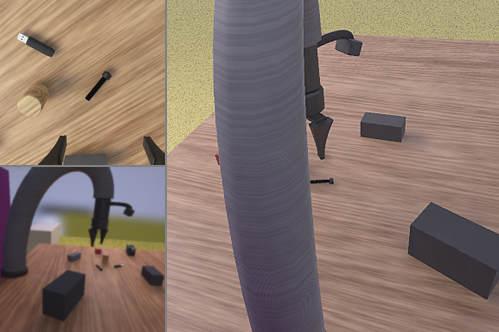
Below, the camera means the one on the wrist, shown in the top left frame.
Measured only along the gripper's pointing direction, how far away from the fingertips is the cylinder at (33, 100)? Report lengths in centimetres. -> That'd be 5.4 centimetres.
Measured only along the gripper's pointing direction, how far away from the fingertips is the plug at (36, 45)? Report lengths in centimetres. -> That'd be 8.3 centimetres.
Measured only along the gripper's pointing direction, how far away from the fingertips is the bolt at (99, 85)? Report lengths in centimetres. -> That'd be 8.9 centimetres.
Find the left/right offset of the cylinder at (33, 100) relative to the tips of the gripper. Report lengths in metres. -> Looks like 0.083 metres left.
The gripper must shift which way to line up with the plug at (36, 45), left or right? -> Left, judging by the image.
